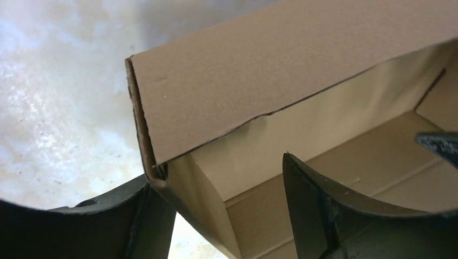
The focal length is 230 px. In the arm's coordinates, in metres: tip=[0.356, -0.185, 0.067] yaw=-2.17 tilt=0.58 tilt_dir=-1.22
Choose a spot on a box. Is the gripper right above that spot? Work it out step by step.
Box: at (242, 95)
Where the gripper would land: (222, 146)
Offset right in the image ≈ -0.010 m (measured in the arm's xy plane; from this camera angle, the point appears right of the landing spot)
Offset up in the image ≈ 0.052 m
Image right, in the arm's axes = (cos(yaw), sin(yaw)) = (cos(-2.17), sin(-2.17)) = (-0.564, -0.826)
Image up, in the arm's axes = (-sin(yaw), cos(yaw)) = (0.826, -0.564)
Move = offset right × image right + offset up × image up = -0.010 × (-0.564, -0.826) + 0.052 × (0.826, -0.564) = (0.049, -0.021) m
Goal = tip + move = (0.356, -0.185) + (0.049, -0.021) = (0.405, -0.206) m
Length of the move = √(0.049² + (-0.021)²) = 0.053 m
Lined up (within 0.02 m)? 0.053 ≥ 0.02, so no
